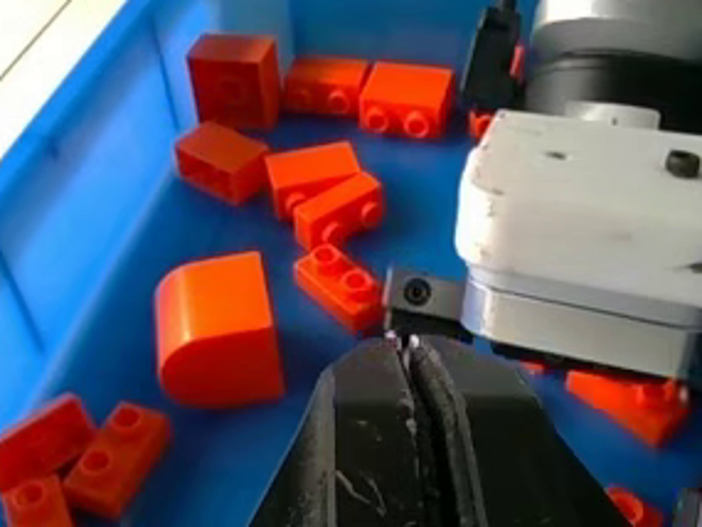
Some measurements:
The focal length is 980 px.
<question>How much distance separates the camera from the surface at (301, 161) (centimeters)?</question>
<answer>32.5 cm</answer>
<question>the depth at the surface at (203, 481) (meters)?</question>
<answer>0.249 m</answer>
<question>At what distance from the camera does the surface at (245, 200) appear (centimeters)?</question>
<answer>33.3 cm</answer>
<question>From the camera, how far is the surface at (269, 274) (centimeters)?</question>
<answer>30.5 cm</answer>
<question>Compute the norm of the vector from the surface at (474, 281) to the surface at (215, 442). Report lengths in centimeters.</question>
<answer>11.0 cm</answer>
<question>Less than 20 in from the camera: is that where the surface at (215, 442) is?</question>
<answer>yes</answer>
